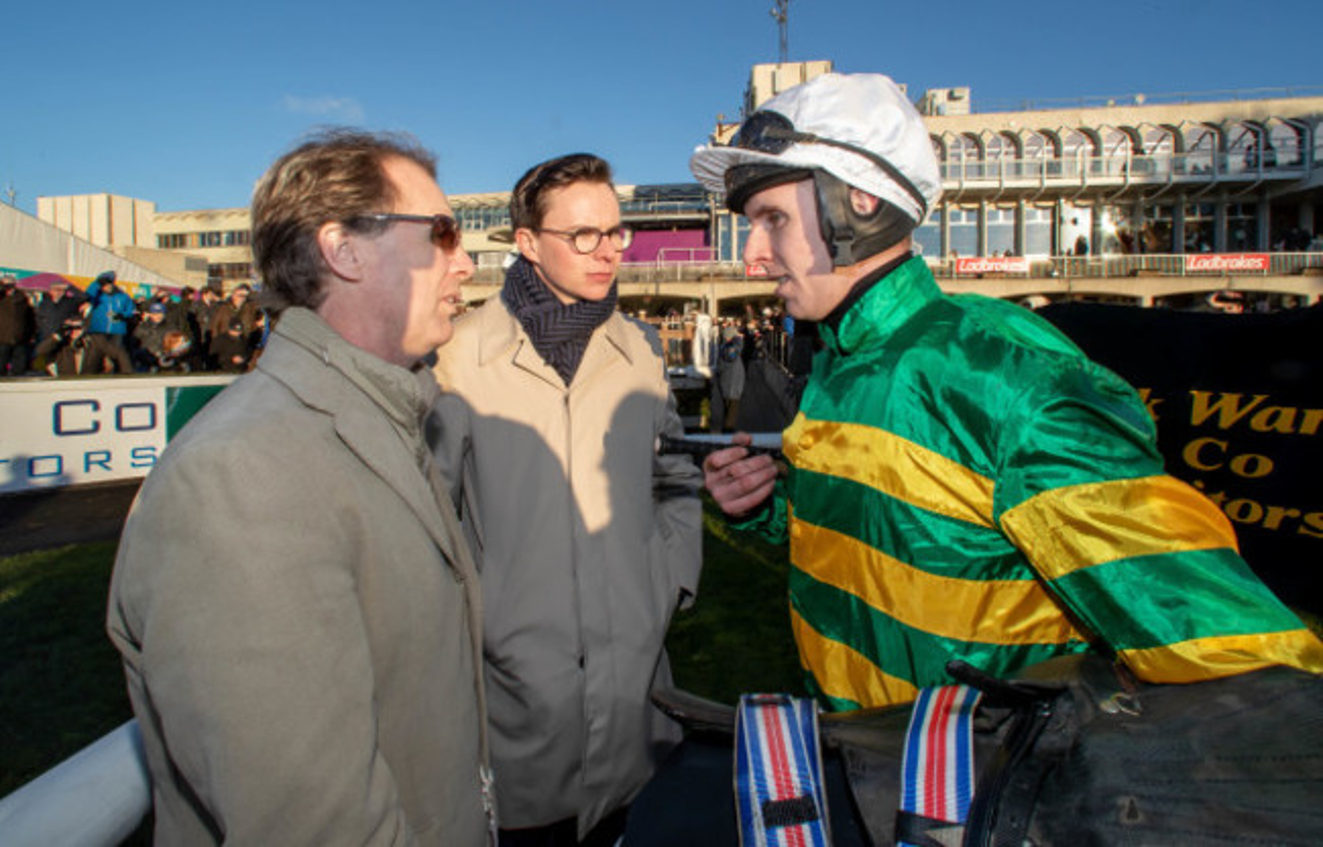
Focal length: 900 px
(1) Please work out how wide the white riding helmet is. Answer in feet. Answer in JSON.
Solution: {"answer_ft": 0.8}
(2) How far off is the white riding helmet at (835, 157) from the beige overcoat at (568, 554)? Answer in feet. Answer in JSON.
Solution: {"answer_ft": 2.3}
